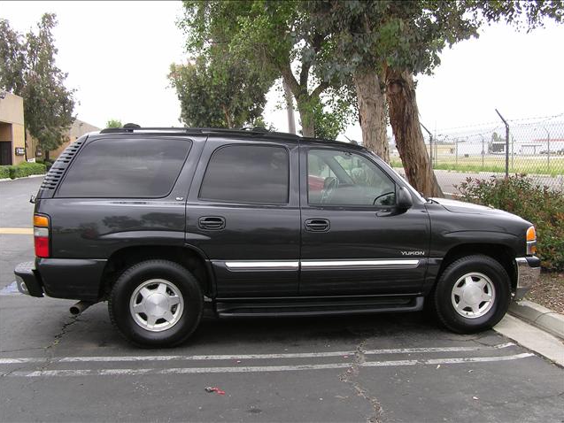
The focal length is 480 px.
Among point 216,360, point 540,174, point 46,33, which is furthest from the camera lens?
point 46,33

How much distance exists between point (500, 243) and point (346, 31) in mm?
3870

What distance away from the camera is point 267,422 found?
313cm

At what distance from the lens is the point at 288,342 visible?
4539 millimetres

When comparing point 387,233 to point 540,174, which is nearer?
point 387,233

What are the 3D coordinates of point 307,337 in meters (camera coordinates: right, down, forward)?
(0.25, 1.23, 4.66)

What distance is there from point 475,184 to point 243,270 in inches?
229

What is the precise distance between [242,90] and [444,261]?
28.1 m

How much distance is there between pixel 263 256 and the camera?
4250 millimetres

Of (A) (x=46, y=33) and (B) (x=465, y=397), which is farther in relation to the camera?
(A) (x=46, y=33)

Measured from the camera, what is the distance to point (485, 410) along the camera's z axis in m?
3.28

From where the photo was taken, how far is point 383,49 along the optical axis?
676 centimetres

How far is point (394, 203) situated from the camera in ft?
14.8

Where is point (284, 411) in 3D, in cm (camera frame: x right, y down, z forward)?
(2, 137, 325)

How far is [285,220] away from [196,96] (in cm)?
2964

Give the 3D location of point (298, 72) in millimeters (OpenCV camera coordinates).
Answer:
(607, -5032, 17172)

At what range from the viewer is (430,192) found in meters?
9.25

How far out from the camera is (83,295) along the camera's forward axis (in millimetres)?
4178

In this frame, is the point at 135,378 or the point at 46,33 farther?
the point at 46,33

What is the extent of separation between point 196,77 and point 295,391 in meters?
30.5

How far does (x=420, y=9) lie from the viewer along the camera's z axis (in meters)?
6.93

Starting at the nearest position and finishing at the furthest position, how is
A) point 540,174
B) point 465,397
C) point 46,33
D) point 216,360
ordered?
point 465,397, point 216,360, point 540,174, point 46,33

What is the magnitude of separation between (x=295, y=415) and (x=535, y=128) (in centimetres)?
824
